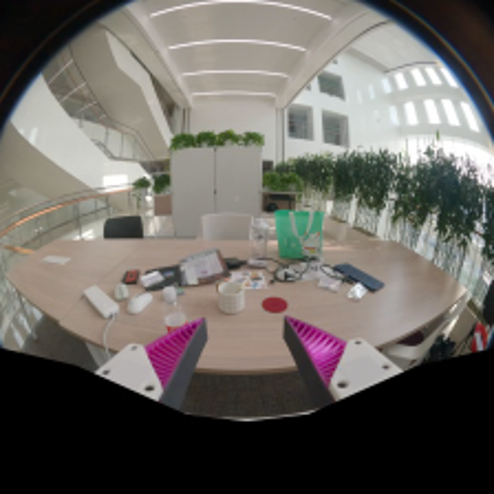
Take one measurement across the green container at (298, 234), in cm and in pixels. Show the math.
Actual span ≈ 23.1 cm
Edges: (276, 233), (320, 233)
Span in pixels = 320 − 276 = 44 px
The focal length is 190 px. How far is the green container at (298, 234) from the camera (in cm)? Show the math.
Depth = focal length × actual span ÷ span in pixels = 190 × 23.1 ÷ 44 = 99.8 cm
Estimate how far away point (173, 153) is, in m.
2.813
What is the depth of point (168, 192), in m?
3.138
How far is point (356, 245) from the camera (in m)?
1.264
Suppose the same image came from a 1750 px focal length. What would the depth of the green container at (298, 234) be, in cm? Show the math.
Depth = focal length × actual span ÷ span in pixels = 1750 × 23.1 ÷ 44 = 918.8 cm
